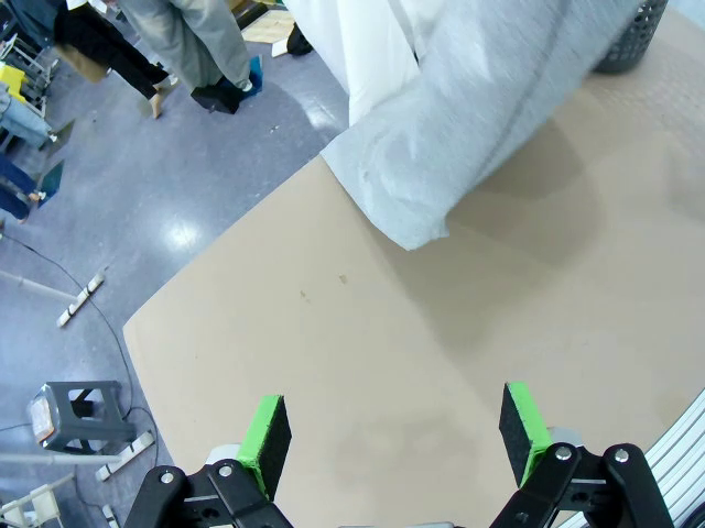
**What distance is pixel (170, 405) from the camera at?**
around 20.9 inches

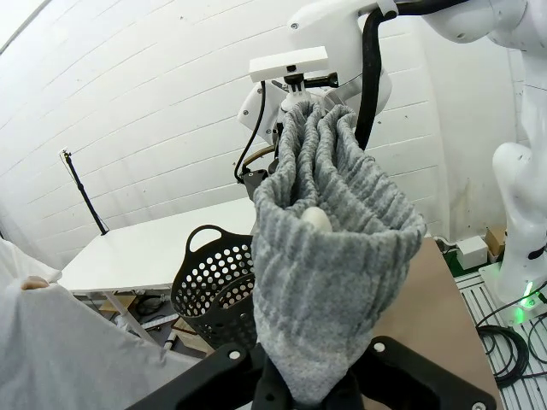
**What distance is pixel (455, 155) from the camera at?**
around 61.6 inches

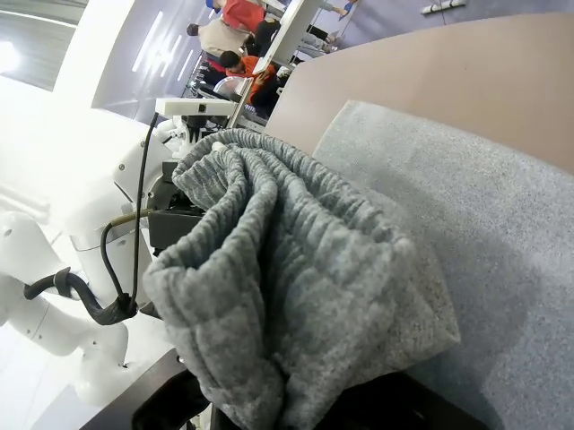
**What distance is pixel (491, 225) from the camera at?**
around 4.7 inches

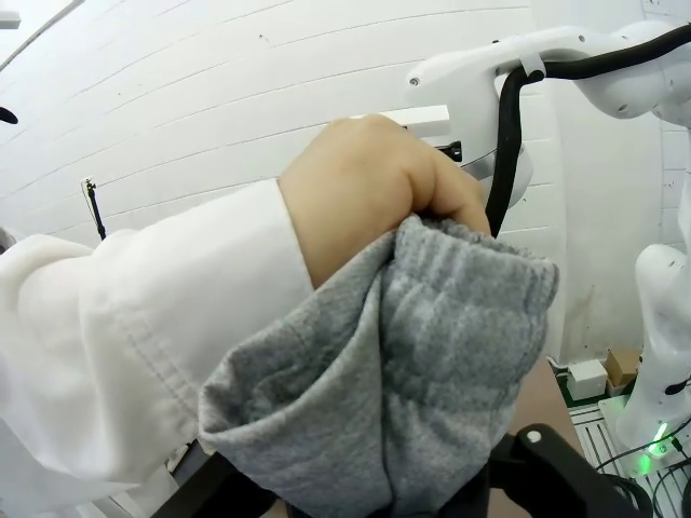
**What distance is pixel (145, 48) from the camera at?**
around 61.4 inches

